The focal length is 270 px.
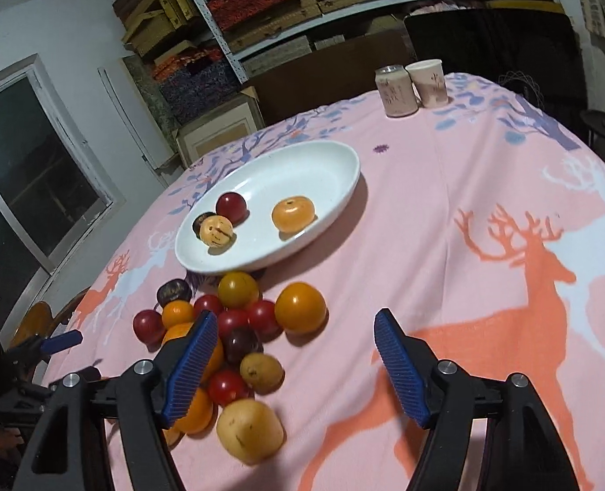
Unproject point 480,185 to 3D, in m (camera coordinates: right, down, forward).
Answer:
(0.167, -0.056, 0.211)

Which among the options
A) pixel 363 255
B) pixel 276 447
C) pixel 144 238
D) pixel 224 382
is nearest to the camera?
pixel 276 447

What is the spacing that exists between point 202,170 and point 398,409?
694 mm

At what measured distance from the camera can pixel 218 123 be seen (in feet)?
4.648

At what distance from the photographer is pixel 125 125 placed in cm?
127.5

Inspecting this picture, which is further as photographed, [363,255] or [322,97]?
[322,97]

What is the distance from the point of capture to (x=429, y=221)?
0.730ft

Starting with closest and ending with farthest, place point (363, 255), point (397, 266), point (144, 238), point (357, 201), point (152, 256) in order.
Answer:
point (397, 266), point (363, 255), point (357, 201), point (152, 256), point (144, 238)

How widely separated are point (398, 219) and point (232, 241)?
0.196 meters

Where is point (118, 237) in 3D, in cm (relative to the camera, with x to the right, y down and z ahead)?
(-102.3, -4.5, 126.6)

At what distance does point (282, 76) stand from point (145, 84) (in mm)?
970

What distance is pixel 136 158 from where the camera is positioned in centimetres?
136.2

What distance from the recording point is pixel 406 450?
0.108 m

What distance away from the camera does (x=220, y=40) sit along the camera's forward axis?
113.0 centimetres

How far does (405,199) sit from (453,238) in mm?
90

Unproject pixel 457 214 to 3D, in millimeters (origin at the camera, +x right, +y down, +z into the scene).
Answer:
(128, -26, 197)

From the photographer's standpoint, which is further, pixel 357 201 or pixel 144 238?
pixel 144 238

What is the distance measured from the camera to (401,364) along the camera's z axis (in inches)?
3.26

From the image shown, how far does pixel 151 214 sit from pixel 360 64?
3.789 feet

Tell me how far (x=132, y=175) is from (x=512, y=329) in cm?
173.7

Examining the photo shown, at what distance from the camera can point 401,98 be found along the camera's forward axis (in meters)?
0.405

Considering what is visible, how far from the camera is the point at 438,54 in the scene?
0.877m
